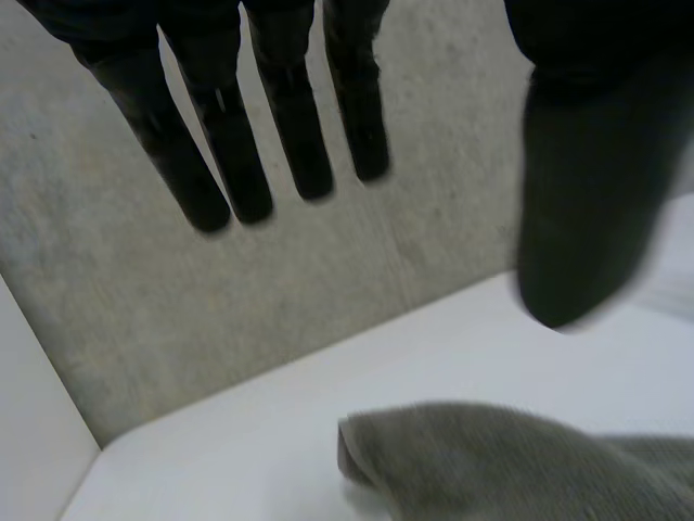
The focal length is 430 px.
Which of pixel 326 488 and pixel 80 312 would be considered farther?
pixel 80 312

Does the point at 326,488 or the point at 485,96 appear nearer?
the point at 326,488

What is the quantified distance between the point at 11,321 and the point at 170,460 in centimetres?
30.6

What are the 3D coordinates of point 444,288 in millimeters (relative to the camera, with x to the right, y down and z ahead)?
(173, 43, 767)

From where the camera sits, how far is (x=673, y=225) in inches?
28.25

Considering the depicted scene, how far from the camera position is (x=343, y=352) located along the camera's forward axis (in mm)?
695

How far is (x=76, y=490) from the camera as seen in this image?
57.4 centimetres

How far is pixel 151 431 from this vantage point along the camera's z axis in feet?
2.154

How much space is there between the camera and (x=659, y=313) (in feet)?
1.620

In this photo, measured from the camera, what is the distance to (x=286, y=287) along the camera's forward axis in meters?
0.707

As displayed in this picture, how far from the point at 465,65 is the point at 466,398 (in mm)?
538

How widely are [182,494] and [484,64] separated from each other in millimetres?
765

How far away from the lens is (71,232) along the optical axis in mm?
625

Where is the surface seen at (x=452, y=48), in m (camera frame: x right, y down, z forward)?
(0.172, -0.355, 0.696)

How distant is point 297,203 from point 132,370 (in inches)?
14.80

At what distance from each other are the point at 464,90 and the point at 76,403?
0.806 meters

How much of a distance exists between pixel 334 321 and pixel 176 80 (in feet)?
1.464

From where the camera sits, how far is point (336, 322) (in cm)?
73.5

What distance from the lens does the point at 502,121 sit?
73.6 centimetres

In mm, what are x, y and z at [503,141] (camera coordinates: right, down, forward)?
(273, -215, 743)

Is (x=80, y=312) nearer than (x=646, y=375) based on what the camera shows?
No
